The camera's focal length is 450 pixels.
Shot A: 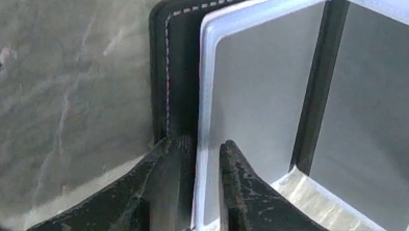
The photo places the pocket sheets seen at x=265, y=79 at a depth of 15.6 cm.
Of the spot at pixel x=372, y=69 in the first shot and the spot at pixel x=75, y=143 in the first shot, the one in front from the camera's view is the spot at pixel x=75, y=143 in the first shot.
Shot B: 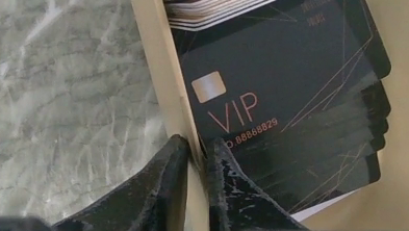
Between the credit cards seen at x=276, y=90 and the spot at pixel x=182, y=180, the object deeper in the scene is the credit cards seen at x=276, y=90.
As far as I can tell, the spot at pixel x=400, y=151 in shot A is 16.1 cm from the camera.
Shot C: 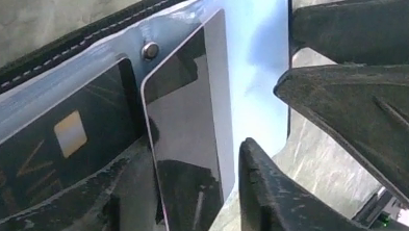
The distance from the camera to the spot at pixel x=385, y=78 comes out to 15.2 cm.
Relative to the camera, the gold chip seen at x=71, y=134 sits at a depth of 12.3 cm.
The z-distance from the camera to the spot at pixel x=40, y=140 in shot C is 11.6 cm.
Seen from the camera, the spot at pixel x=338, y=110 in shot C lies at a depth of 16.6 cm.
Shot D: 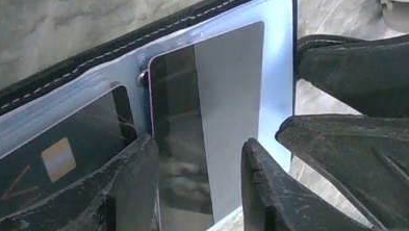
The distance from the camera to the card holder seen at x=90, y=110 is 12.8 cm.
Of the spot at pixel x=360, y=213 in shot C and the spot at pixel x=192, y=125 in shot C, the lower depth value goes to the spot at pixel x=192, y=125 in shot C.
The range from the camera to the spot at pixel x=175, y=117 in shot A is 14.2 cm.
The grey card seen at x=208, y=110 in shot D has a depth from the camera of 16.5 cm.
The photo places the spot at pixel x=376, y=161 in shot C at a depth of 17.2 cm.
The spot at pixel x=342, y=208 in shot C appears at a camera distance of 38.9 cm.
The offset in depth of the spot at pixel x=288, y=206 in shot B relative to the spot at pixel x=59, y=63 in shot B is 2.5 cm.
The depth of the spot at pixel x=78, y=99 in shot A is 12.5 cm.
